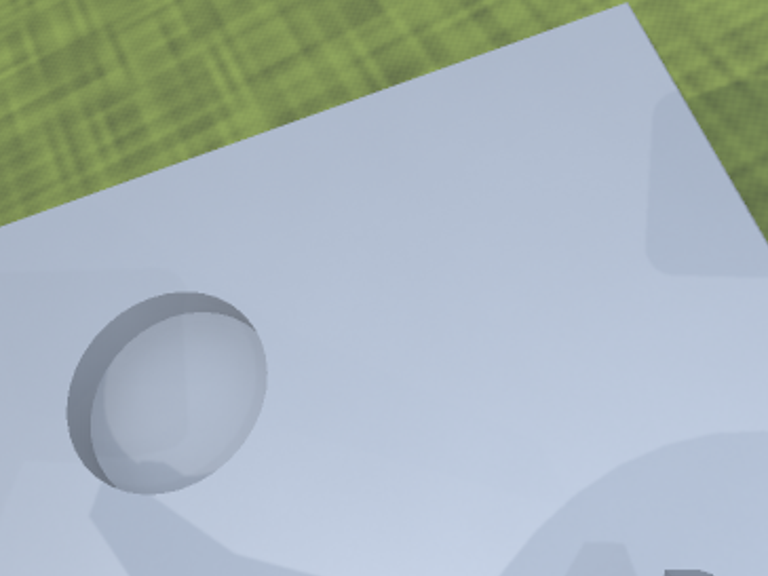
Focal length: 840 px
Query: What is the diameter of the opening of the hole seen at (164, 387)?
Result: approximately 39 mm
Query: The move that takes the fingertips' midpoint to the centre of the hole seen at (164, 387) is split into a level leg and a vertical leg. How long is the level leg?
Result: approximately 49 mm
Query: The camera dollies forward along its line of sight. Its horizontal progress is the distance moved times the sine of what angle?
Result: approximately 30°
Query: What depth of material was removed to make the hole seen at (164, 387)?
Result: approximately 9 mm
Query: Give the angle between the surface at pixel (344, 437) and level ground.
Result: approximately 0°
